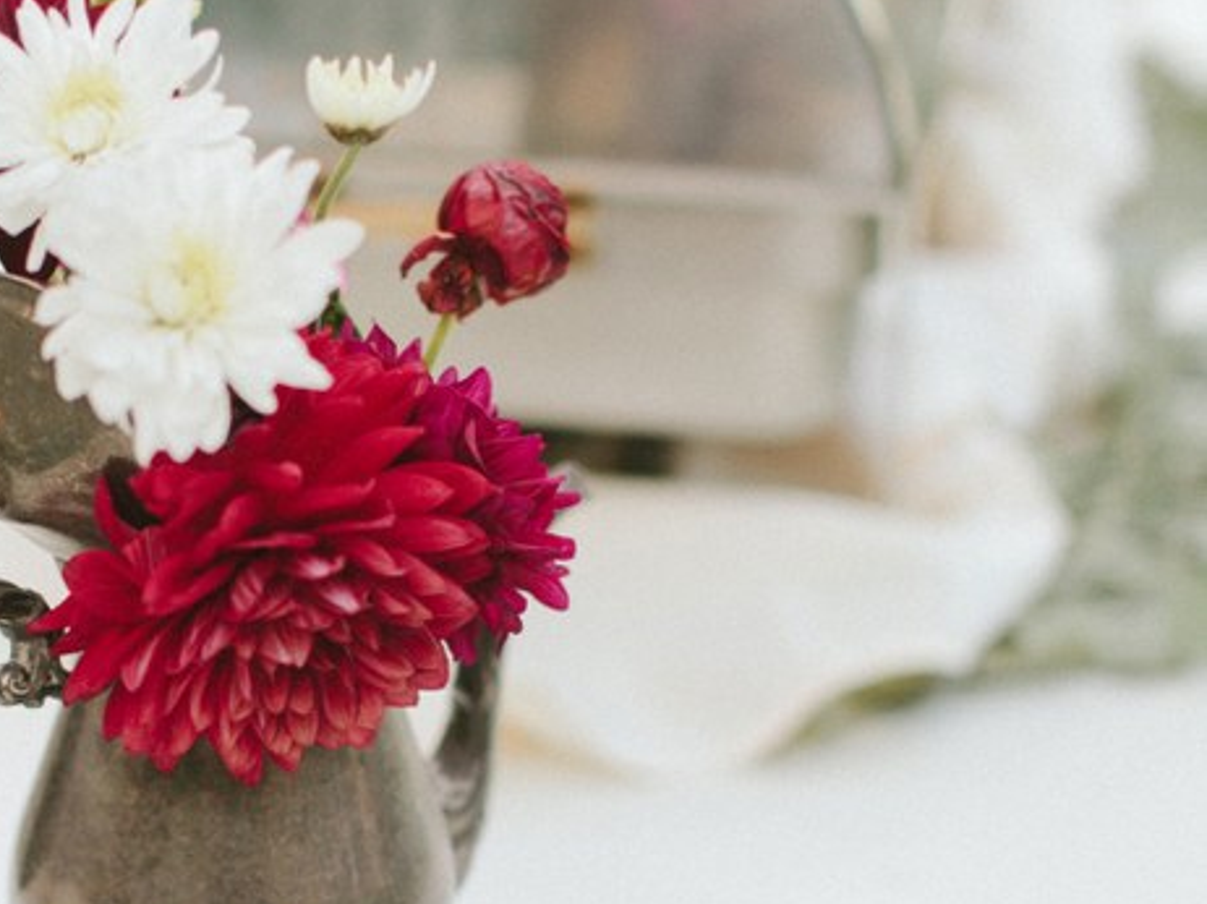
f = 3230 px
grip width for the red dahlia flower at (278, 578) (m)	0.08
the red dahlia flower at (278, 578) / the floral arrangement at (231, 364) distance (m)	0.04
